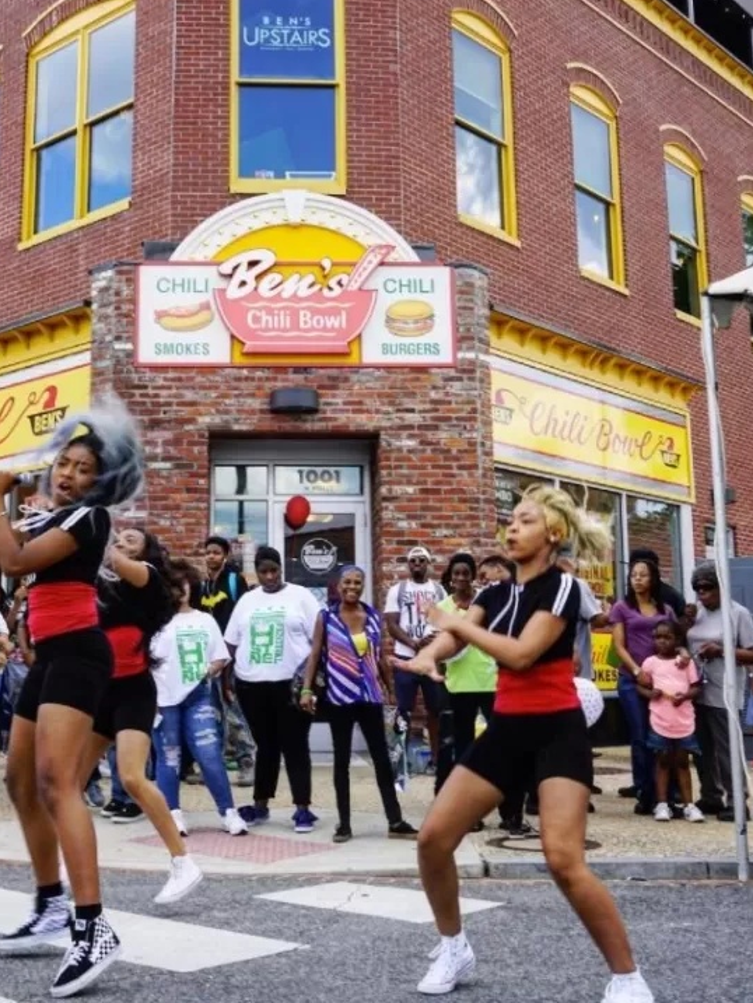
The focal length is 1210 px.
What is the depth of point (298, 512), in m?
11.836
